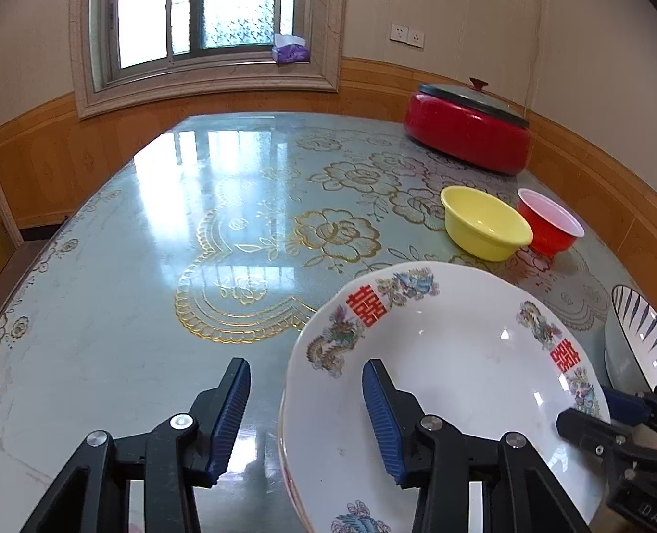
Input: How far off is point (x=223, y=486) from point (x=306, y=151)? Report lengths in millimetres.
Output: approx. 490 millimetres
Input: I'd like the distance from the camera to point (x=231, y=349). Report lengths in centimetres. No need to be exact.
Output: approx. 19 centimetres
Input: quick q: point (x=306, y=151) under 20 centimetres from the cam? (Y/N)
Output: N
